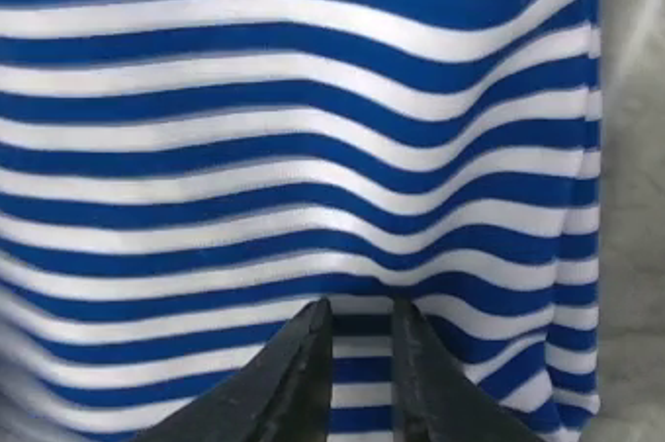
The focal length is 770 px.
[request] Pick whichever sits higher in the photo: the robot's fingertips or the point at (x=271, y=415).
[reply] the robot's fingertips
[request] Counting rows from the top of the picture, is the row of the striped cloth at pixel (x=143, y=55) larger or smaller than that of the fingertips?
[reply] smaller
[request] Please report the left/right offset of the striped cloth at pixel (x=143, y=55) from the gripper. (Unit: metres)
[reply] left 0.037 m
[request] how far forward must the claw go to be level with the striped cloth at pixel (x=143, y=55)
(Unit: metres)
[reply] 0.025 m
